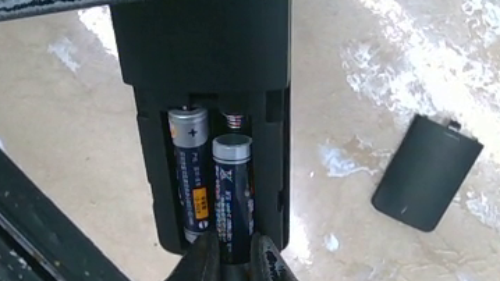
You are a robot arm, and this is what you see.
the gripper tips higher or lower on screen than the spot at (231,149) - lower
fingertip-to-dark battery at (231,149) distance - 32 mm
